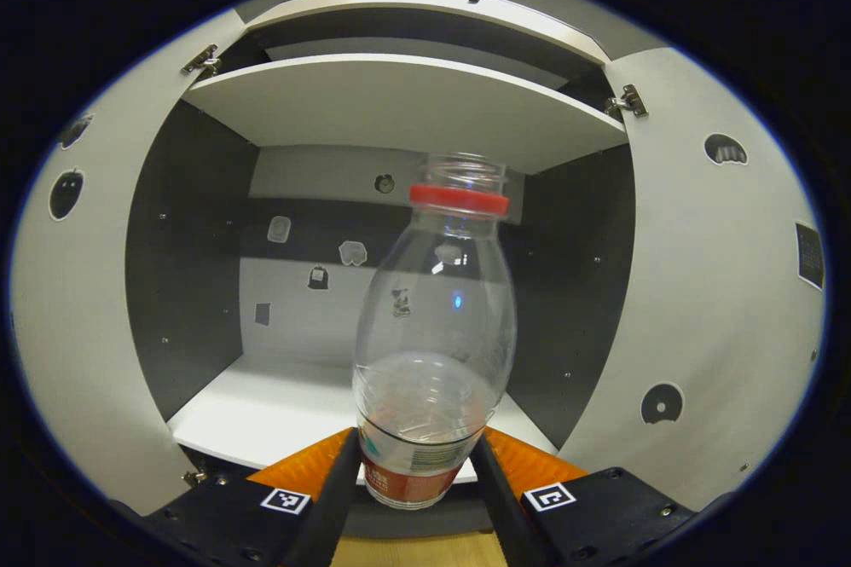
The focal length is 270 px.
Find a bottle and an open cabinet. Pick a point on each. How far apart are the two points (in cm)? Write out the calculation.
Bottle: pixel (430, 346), depth ≈ 7.7 cm
Open cabinet: pixel (400, 99), depth ≈ 22.9 cm
Offset in the image plane ≈ 27.4 cm
Depth offset = 22.9 - 7.7 = 15.2 cm
Distance = √(offset in the image plane² + depth offset²) = √(27.4² + 15.2²) = 31.3 cm
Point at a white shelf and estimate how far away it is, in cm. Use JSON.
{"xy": [272, 410], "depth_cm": 30.7}
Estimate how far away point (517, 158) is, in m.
0.362
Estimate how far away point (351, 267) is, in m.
0.446
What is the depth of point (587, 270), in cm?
27.9
